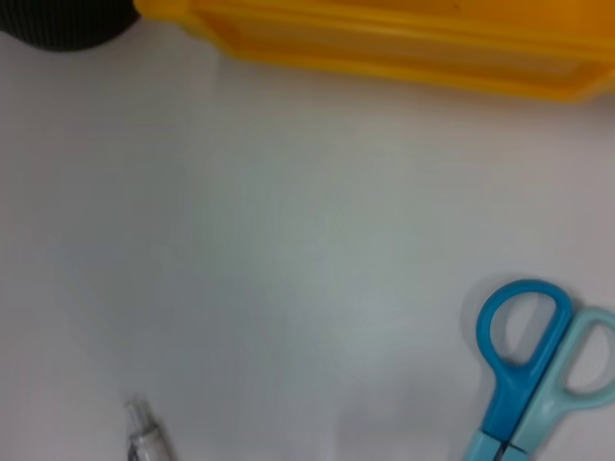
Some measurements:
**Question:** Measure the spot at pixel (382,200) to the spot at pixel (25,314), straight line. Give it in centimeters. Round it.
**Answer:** Between the spot at pixel (382,200) and the spot at pixel (25,314), the distance is 14 cm.

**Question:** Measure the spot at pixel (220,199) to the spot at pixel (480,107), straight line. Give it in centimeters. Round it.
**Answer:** Between the spot at pixel (220,199) and the spot at pixel (480,107), the distance is 10 cm.

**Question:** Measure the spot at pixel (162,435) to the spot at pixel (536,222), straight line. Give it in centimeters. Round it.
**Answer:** Between the spot at pixel (162,435) and the spot at pixel (536,222), the distance is 15 cm.

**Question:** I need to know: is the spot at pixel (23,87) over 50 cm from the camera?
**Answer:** Nope.

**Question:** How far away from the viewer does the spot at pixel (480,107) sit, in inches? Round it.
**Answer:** The range from the camera to the spot at pixel (480,107) is 8 in.

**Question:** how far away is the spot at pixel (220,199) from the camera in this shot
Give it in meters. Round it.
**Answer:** The spot at pixel (220,199) has a depth from the camera of 0.22 m.

